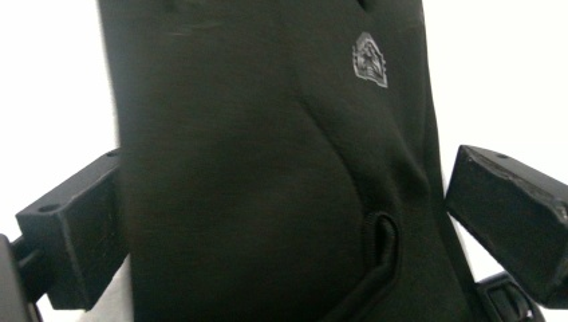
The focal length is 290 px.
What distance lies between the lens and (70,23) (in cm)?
10.9

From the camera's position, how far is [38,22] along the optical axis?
10.8 cm

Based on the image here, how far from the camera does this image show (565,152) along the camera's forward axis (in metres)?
0.126

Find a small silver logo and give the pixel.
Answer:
(371, 61)

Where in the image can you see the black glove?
[268,134]

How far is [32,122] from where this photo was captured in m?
0.100

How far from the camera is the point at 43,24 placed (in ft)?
0.353
